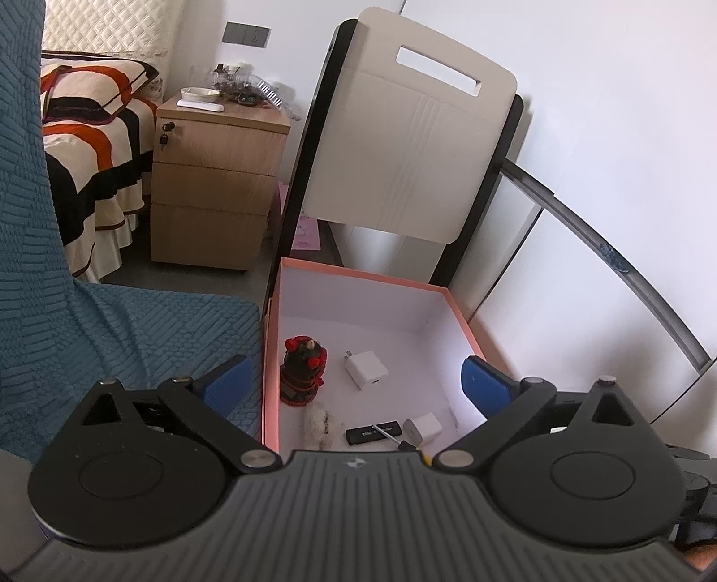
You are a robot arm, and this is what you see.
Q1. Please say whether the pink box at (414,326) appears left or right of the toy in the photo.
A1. Right

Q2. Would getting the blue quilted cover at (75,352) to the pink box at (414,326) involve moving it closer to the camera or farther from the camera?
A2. Farther

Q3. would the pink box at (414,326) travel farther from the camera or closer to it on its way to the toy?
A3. Closer

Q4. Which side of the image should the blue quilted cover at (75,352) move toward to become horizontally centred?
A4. Right

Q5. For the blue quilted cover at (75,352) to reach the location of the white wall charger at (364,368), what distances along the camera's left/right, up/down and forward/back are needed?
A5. 43.0 cm right, 2.9 cm down and 15.0 cm forward

